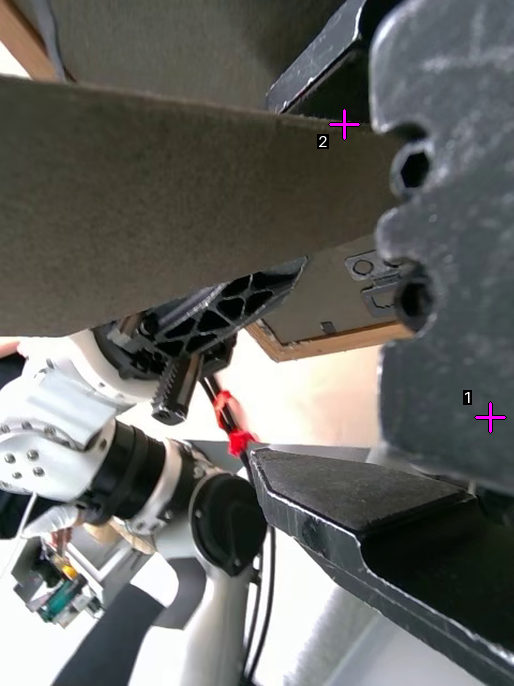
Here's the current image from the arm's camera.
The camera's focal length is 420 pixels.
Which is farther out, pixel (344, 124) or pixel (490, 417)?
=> Between pixel (344, 124) and pixel (490, 417), the one lying at greater depth is pixel (344, 124).
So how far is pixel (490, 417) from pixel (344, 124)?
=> The real-world distance between pixel (490, 417) and pixel (344, 124) is approximately 0.052 metres.
